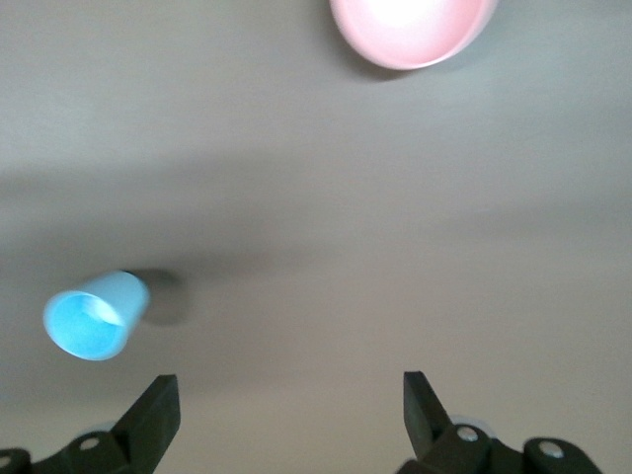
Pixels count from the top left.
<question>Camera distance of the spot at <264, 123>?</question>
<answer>399 mm.</answer>
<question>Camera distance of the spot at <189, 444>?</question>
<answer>533 mm.</answer>
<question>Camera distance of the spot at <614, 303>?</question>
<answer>459 mm.</answer>
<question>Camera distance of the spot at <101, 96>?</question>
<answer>392 mm.</answer>
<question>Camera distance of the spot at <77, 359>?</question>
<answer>490 mm.</answer>
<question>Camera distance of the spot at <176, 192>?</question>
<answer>422 mm.</answer>
